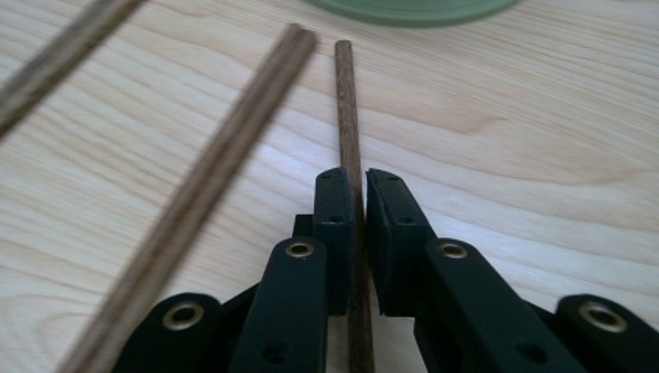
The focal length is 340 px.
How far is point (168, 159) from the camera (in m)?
0.123
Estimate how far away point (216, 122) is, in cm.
13.0
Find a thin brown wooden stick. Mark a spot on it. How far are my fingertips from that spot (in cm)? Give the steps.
Where the fingertips would meet: at (355, 206), depth ≈ 11.2 cm
Thin brown wooden stick: at (129, 303), depth ≈ 10.0 cm
Forward = object depth − fingertip depth = 10.0 − 11.2 = -1.2 cm
Right of the fingertips ≈ -6.8 cm
Down from the fingertips ≈ 2.8 cm
Straight-line distance = √(forward² + right² + down²) = √((-1.2)² + (-6.8)² + 2.8²) = 7.5 cm
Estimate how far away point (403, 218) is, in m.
0.076
